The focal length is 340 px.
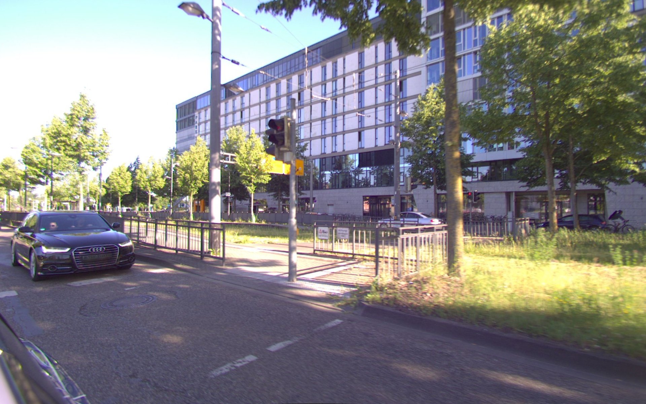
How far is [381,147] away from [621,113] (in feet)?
119

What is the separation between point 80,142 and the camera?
17362 mm

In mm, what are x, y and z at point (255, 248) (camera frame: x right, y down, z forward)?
(-2051, 1511, 11043)

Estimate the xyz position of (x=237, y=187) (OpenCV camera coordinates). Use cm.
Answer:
(-1083, -182, 4537)

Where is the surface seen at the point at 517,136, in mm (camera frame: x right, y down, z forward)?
(9575, -3010, 16130)

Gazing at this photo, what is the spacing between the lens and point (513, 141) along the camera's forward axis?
15895mm

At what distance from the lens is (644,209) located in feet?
96.9

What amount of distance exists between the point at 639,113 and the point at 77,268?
55.6ft

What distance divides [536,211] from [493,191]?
15.7 ft

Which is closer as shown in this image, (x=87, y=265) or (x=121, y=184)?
(x=87, y=265)

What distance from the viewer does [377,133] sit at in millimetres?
47871

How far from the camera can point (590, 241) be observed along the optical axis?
11462 mm

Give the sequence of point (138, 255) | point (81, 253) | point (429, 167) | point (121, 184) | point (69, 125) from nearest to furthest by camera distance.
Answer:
point (81, 253) < point (138, 255) < point (69, 125) < point (429, 167) < point (121, 184)

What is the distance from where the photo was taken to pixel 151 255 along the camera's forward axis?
9.45 meters

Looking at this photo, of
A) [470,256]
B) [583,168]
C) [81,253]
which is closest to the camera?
[81,253]

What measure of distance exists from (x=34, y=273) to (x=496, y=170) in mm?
46435

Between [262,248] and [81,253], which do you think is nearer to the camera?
[81,253]

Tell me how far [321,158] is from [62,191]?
59.6 meters

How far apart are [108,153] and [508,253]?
19.8 meters

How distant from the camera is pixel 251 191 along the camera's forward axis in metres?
26.5

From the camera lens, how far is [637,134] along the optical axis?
11.9 meters

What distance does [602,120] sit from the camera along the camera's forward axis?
12217 millimetres

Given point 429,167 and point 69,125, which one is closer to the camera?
point 69,125
